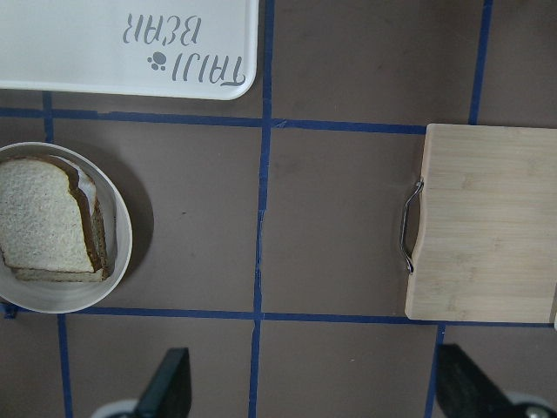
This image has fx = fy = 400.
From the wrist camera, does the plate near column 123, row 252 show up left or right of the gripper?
Looks like left.
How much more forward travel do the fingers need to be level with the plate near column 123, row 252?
That'd be 31.3 centimetres.
